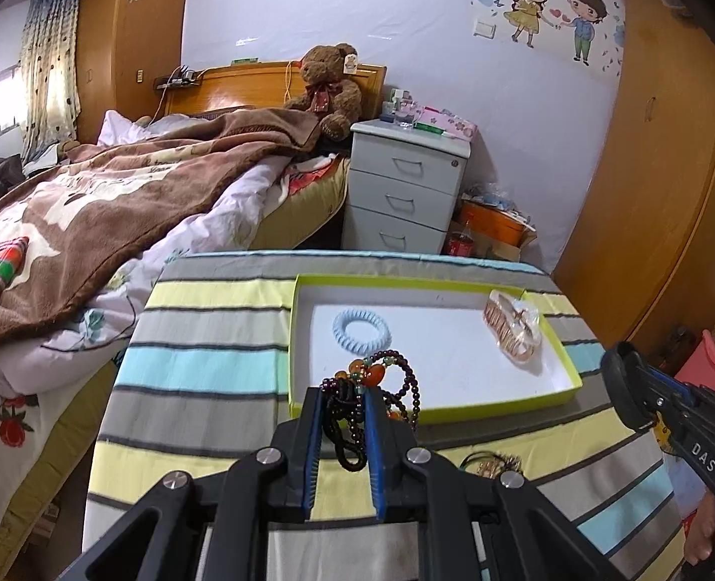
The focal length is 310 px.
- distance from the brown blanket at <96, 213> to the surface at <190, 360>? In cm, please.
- Roughly 55.3 cm in a straight line.
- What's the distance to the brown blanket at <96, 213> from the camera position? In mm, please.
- Roughly 488 mm.
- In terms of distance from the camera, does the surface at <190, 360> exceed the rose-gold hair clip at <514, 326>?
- Nope
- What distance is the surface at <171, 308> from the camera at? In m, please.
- 0.284 m or so.
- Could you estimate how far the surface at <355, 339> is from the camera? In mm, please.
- Depth: 286 mm.
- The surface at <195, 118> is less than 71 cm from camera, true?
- Nope
